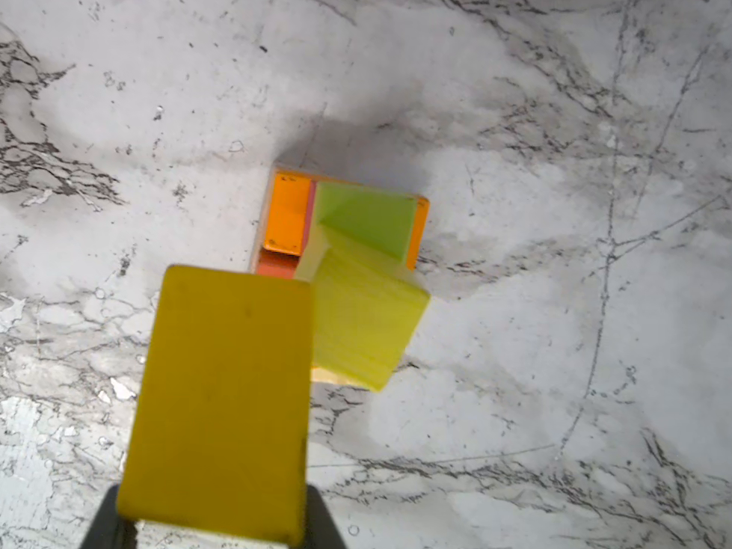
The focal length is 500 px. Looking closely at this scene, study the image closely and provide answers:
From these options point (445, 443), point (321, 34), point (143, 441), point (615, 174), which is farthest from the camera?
point (445, 443)

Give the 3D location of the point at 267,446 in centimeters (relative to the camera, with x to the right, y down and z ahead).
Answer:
(-1.8, 2.8, 9.0)

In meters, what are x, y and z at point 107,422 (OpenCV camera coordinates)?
(-0.125, 0.068, 0.226)

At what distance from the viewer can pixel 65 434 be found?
0.733 ft

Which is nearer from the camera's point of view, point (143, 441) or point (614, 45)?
point (143, 441)

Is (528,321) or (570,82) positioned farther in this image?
(528,321)

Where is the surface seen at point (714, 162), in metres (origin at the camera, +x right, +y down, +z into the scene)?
(0.132, -0.044, 0.248)

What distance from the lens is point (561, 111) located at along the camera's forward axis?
229 mm

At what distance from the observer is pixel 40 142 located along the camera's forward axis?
7.30 inches

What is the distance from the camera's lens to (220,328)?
93 millimetres

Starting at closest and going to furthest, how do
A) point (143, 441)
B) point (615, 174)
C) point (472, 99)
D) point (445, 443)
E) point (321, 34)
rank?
point (143, 441)
point (321, 34)
point (472, 99)
point (615, 174)
point (445, 443)

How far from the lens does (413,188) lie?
22.6 centimetres

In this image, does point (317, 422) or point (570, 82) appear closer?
point (570, 82)

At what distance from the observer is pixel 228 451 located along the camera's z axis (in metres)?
0.087

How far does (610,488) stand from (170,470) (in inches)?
9.89

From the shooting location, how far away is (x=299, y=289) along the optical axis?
0.100m

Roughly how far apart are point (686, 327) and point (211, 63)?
0.229 meters

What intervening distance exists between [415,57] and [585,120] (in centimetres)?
7.3

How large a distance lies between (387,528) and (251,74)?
21.2 cm

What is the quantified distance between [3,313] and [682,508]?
327mm

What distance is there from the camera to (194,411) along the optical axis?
0.087 meters

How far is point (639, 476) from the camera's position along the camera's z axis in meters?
0.284

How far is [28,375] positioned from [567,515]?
0.867ft
